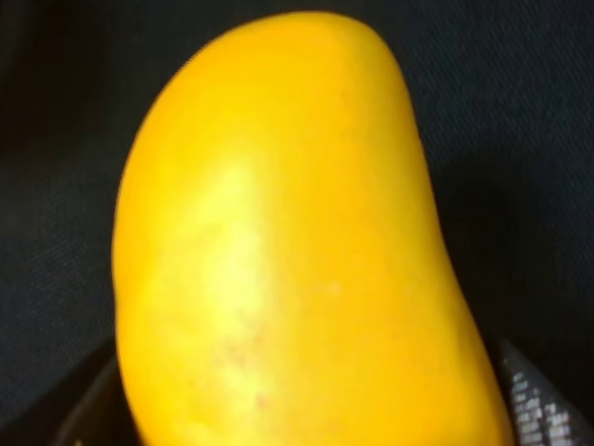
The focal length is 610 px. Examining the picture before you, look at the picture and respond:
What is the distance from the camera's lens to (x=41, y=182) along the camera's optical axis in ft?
0.78

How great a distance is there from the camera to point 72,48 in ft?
0.75

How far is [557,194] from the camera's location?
233 mm

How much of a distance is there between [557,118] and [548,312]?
0.240 ft

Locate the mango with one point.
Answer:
(288, 252)

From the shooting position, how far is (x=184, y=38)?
229 mm

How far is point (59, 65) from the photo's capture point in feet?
0.76

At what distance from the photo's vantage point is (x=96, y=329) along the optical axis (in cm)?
24.3

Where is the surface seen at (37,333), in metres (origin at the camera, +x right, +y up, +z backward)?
(-0.104, -0.044, -0.244)

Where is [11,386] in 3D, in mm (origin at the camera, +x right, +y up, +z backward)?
(-115, -66, -247)

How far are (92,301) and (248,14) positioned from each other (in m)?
0.13

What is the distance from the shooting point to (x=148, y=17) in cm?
22.8

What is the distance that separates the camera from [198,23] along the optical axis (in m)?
0.23

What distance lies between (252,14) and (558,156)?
0.12 m

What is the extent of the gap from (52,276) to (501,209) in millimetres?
176
